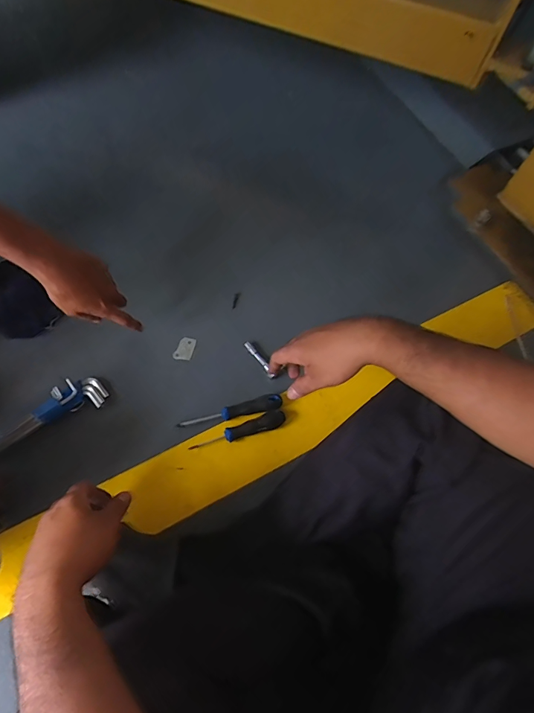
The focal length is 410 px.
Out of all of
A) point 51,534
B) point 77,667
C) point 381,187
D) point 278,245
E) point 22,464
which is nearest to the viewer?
point 77,667

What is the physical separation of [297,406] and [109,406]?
1.003ft

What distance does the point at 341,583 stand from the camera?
45.4cm

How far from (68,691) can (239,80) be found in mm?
1180

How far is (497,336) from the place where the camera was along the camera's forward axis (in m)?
0.89

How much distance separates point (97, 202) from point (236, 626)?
2.639 ft

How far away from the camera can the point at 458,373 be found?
1.353 ft

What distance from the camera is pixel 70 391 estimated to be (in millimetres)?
648

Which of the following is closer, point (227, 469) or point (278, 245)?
point (227, 469)

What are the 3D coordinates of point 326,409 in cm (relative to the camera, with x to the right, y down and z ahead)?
(9.7, 8.8, 67.9)

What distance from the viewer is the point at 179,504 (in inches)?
23.74

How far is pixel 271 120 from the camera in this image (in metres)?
1.07

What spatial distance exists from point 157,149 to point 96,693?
94.4 centimetres

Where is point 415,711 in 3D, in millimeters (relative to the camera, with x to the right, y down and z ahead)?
(120, 287, 333)

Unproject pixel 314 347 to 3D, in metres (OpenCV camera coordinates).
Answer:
(0.054, -0.011, 0.468)

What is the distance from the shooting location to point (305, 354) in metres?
0.47

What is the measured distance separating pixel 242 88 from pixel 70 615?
1132 millimetres

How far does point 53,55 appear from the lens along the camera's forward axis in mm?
1018

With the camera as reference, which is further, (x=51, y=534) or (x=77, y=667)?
(x=51, y=534)

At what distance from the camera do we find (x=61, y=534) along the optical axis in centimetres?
37.6

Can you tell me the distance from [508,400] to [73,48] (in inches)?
48.50

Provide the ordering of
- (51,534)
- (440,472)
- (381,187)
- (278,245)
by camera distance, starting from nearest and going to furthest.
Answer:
(51,534) → (440,472) → (381,187) → (278,245)

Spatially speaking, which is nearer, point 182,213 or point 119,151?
point 119,151
